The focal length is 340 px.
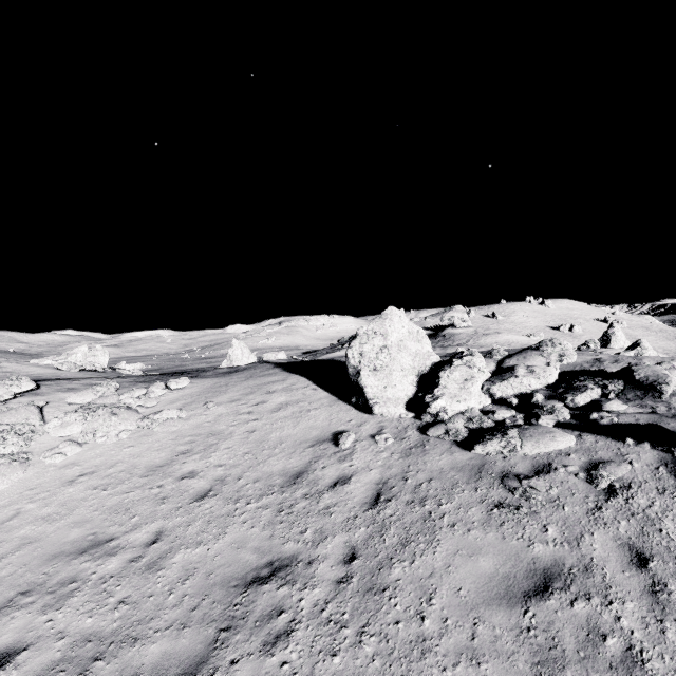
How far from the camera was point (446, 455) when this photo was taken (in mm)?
7871

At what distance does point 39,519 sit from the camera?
785 cm

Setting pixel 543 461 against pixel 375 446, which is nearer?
pixel 543 461

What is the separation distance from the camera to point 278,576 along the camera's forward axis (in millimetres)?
5652

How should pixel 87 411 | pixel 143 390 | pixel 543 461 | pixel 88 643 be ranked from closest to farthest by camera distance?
pixel 88 643 → pixel 543 461 → pixel 87 411 → pixel 143 390

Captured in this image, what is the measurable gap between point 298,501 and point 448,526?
124 inches

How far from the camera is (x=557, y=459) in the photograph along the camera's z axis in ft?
22.5

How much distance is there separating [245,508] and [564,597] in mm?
5827

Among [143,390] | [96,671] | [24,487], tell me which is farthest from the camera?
[143,390]

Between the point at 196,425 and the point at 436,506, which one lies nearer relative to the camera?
the point at 436,506

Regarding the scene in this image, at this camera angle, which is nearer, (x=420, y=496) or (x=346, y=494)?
(x=420, y=496)

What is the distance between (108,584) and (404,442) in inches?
264

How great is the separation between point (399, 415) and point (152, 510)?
6.71m

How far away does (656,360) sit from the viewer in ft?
36.9

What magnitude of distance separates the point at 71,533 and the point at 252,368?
38.6 feet

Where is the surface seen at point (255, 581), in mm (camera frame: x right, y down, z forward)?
(-1381, 4055, 5629)

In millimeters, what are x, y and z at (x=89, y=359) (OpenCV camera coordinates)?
(-22711, 1977, 30859)

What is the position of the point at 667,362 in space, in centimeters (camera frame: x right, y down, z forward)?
(846, 64, 870)

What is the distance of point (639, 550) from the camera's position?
188 inches

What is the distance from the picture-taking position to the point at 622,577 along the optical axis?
4496 mm

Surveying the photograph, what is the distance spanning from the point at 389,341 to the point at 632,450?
6920 mm

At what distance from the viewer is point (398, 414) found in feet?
33.1

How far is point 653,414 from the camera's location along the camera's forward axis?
7547mm
